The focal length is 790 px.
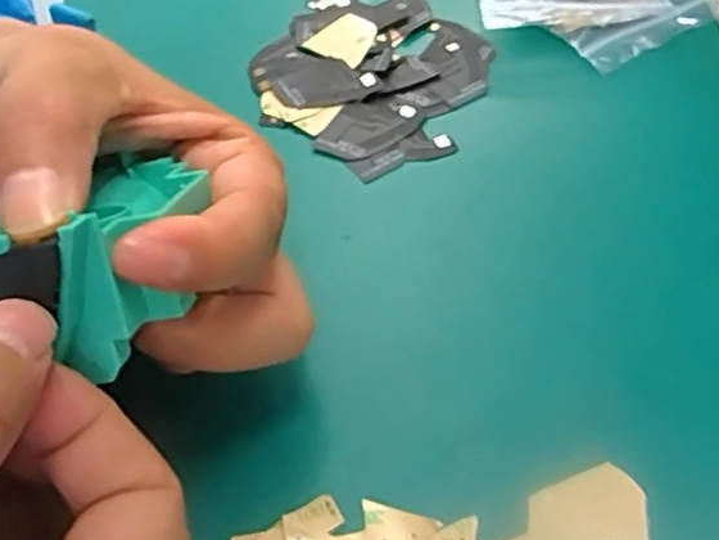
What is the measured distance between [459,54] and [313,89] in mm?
65

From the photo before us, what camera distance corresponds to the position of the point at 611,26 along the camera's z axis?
31.7 cm

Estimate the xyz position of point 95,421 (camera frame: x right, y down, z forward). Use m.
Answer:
(-0.050, 0.029, 0.159)

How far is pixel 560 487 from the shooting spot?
8.03 inches

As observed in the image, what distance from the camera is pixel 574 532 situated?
0.196 meters

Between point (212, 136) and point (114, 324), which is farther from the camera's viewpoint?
point (212, 136)

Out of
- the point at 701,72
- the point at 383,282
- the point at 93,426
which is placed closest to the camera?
the point at 93,426

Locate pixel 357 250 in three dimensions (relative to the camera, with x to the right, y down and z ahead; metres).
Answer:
(0.000, -0.007, 0.272)

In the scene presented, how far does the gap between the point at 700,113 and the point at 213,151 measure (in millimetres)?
191

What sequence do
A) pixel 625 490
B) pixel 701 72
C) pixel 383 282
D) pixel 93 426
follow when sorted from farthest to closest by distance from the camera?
pixel 701 72, pixel 383 282, pixel 625 490, pixel 93 426

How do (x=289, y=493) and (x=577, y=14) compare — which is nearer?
(x=289, y=493)

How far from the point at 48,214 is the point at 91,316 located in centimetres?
2.2

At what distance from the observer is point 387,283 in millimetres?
268

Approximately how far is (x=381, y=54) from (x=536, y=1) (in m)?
0.070

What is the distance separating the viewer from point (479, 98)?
1.025 ft

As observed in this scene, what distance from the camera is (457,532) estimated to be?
0.198 meters

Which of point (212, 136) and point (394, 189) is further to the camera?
point (394, 189)

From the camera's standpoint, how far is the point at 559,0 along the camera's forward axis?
1.055 ft

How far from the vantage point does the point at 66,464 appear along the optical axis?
157 millimetres

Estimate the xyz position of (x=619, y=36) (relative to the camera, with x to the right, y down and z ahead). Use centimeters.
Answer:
(10.9, -9.7, 31.5)

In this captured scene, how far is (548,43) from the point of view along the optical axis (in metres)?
0.325

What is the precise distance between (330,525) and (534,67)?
0.206 meters
